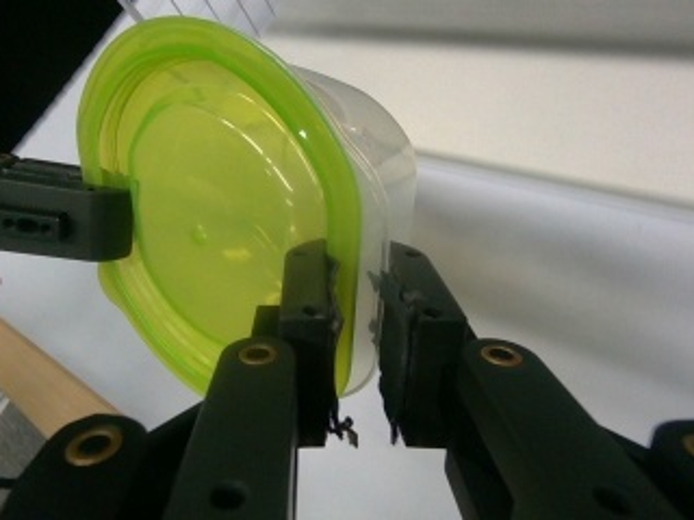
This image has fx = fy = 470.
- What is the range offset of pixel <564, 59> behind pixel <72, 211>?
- Depth-wise, pixel <564, 59> exceeds pixel <72, 211> by 146 mm.
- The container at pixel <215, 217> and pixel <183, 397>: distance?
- The distance from the container at pixel <215, 217> to pixel <183, 397> is 184 mm.
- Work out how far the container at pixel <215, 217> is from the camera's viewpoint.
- In this image, the depth of the container at pixel <215, 217> is roughly 133 mm.
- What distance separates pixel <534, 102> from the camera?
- Pixel <534, 102> has a depth from the camera of 276 mm.
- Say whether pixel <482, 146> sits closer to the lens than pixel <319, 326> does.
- No.
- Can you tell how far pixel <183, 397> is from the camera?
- From the lens, pixel <183, 397> is about 277 mm away.
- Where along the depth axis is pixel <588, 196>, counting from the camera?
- Seen from the camera, pixel <588, 196> lies at a depth of 257 mm.
